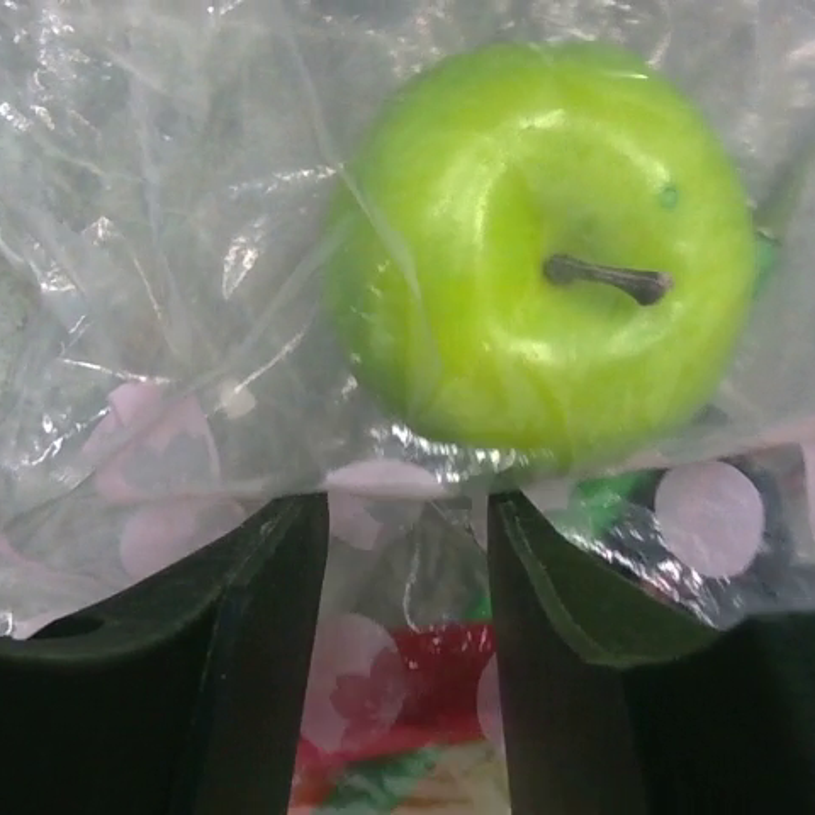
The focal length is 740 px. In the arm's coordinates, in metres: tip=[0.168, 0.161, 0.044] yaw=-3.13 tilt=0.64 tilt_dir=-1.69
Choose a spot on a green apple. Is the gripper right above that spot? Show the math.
Green apple: pixel (540, 272)
Going straight down, the gripper lands at: (402, 496)
Gap right in the image ≈ 0.023 m
Gap up in the image ≈ 0.045 m
Image right, in the arm's axes = (cos(yaw), sin(yaw)) = (cos(-3.13), sin(-3.13)) = (-1.000, -0.012)
Image up, in the arm's axes = (-sin(yaw), cos(yaw)) = (0.012, -1.000)
Move = gap right × image right + gap up × image up = 0.023 × (-1.000, -0.012) + 0.045 × (0.012, -1.000) = (-0.022, -0.045) m
Goal = tip + move = (0.168, 0.161) + (-0.022, -0.045) = (0.146, 0.116) m
Length of the move = √((-0.022)² + (-0.045)²) = 0.050 m
Lined up (within 0.02 m)? 0.050 ≥ 0.02, so no
